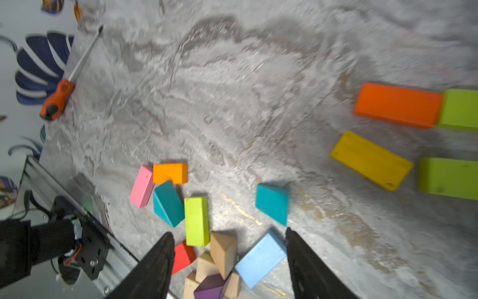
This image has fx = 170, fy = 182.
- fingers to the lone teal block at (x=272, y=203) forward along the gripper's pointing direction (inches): 3
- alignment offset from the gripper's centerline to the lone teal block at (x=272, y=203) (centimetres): right 4 and down 5
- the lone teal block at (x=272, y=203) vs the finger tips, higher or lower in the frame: higher
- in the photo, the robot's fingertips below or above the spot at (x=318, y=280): above
